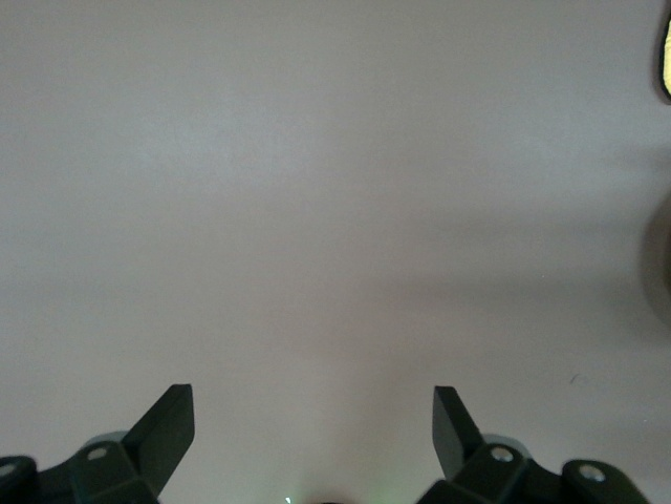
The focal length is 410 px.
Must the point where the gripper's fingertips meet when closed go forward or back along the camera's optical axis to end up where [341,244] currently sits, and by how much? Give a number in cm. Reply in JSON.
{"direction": "forward", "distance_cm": 45.0}

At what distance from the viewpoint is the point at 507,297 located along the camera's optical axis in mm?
621

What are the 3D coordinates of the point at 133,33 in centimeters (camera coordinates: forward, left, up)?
(57.1, 29.1, 31.7)

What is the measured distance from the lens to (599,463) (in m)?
0.10

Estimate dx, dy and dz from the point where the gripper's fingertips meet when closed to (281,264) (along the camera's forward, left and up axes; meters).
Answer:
(0.461, 0.078, 0.051)

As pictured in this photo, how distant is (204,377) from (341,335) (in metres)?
0.24

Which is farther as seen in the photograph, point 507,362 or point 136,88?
point 507,362

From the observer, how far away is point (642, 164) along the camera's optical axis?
1.888ft

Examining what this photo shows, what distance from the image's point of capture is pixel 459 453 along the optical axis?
0.12 metres

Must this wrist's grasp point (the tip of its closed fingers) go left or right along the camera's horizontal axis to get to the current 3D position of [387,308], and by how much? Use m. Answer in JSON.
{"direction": "right", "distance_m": 0.086}

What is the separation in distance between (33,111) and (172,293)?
1.100ft

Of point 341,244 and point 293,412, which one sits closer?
point 341,244

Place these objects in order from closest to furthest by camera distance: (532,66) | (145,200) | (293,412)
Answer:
1. (532,66)
2. (145,200)
3. (293,412)

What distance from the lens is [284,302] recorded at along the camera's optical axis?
2.090ft

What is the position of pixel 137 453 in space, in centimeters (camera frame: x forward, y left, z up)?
(11.4, 5.7, -5.5)

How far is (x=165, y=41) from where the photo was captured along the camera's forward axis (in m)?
0.57

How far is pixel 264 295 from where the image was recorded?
0.64m

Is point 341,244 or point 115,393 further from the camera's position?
point 115,393

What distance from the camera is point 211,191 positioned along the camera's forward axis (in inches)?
23.95

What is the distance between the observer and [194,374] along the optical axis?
668 mm

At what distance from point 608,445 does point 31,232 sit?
3.246 ft

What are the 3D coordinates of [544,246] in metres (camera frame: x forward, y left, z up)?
(0.604, -0.307, 0.016)

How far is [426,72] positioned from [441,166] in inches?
5.13

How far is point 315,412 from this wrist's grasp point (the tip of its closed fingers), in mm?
544

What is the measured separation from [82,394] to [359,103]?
65.6 centimetres

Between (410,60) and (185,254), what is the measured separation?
1.435 feet

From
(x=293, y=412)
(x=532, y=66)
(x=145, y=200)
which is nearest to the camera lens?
(x=532, y=66)
